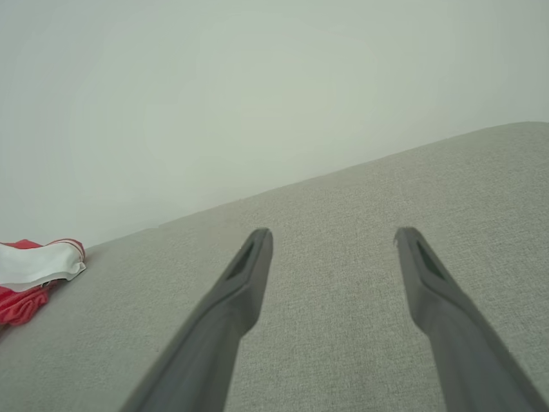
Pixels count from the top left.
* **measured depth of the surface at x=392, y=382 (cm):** 19.8
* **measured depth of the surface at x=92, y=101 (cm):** 69.1
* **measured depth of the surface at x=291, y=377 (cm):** 23.1
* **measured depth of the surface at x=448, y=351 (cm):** 6.4
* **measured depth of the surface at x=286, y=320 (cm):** 27.2
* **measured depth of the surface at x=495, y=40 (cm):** 51.1
